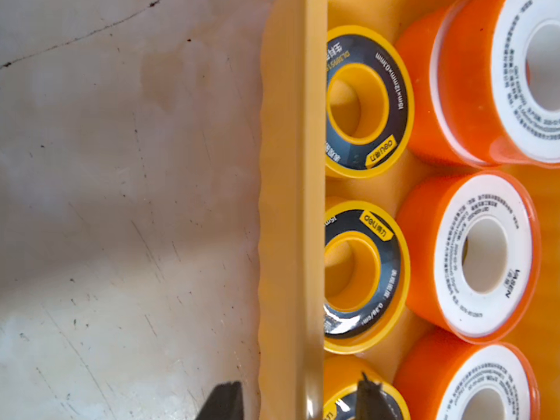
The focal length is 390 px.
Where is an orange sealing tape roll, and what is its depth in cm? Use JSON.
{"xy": [466, 217], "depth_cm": 16.6}
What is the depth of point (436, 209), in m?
0.163
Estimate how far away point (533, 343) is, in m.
0.194
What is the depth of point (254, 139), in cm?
15.0
